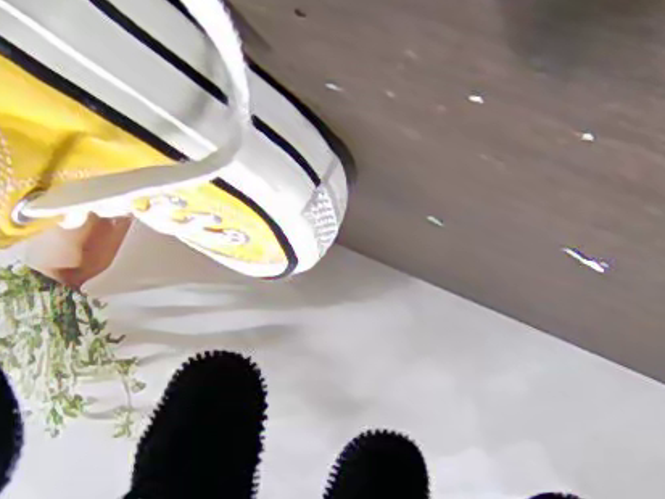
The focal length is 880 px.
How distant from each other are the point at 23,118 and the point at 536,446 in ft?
1.29

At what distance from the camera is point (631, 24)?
0.13 m

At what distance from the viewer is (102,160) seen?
9.01 inches

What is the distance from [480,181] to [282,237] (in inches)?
2.62

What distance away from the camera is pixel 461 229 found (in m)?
0.35

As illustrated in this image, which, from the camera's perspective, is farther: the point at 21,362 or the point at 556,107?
the point at 21,362

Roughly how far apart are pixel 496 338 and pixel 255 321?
0.16 m

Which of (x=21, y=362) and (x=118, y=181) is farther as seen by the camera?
(x=21, y=362)

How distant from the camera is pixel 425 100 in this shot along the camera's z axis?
0.21 meters

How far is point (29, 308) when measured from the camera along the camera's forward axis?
2.094 feet

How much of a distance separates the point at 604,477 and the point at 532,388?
6.4cm

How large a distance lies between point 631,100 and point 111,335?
0.51m

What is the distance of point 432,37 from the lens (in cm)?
17.4

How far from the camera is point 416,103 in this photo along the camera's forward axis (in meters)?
0.22

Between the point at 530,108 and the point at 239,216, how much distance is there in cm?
11.3

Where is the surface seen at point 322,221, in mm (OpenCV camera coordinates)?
(-4, -8, 292)

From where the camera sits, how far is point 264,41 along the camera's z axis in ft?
0.73

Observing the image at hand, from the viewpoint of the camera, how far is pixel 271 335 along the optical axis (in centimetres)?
57.9

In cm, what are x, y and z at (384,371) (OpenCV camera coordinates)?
(3.2, 7.8, 55.2)

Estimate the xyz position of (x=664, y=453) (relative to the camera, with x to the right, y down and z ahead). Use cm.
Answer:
(18.7, 11.6, 49.7)
